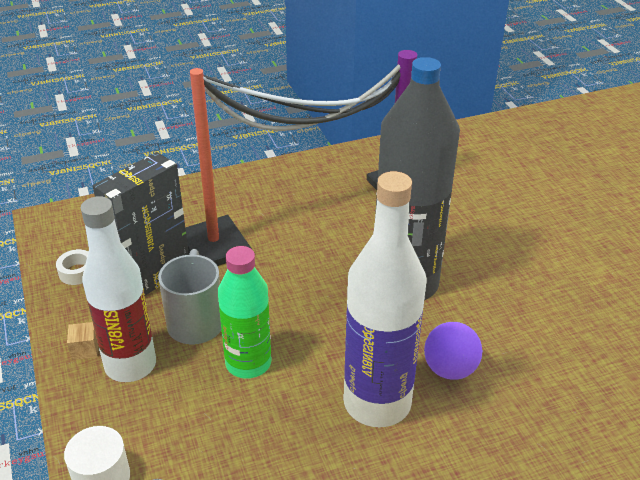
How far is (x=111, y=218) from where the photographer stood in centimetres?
81.0

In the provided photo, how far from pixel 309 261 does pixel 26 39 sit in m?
2.259

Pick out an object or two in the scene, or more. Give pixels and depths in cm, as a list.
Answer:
- cube (82, 341): 94.1 cm

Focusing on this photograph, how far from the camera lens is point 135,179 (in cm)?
95.0

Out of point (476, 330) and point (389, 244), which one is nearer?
point (389, 244)

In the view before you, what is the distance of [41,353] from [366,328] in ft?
1.355

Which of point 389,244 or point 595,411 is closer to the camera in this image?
point 389,244

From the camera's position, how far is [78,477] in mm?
792

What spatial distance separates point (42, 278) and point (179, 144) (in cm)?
141.4

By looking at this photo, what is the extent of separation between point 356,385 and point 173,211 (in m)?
0.325

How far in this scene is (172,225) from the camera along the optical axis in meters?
1.018

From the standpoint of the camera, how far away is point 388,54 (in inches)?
83.60

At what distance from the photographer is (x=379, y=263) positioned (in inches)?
29.81

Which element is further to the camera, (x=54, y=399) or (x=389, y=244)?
(x=54, y=399)

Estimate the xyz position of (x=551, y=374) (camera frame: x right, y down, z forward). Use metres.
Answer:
(0.267, 0.155, 0.945)

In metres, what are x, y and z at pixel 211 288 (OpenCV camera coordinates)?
(-0.124, 0.056, 0.938)

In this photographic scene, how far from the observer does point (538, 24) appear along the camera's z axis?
306.5 cm

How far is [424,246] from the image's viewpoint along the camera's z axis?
38.34 inches
